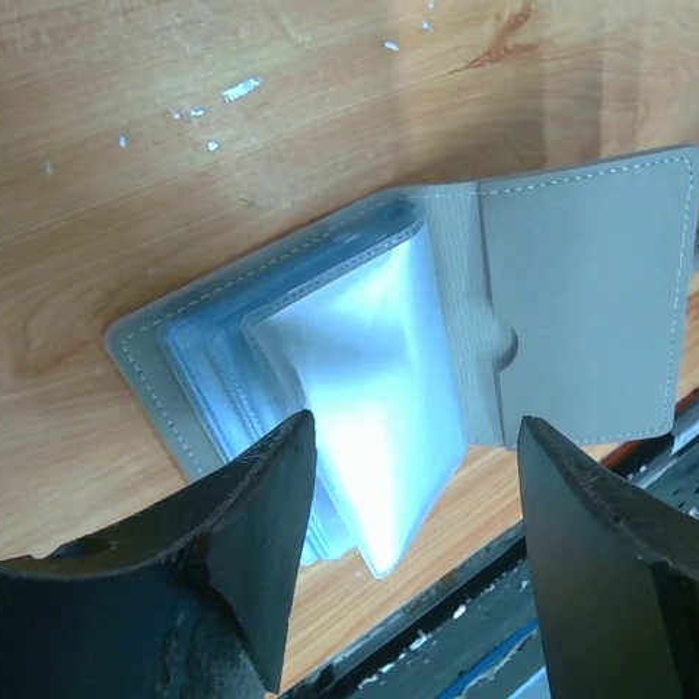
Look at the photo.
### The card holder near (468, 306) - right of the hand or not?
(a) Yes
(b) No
a

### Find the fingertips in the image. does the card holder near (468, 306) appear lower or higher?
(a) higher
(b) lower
a

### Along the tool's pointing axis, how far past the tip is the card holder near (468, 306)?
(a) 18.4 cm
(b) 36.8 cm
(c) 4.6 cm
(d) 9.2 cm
c

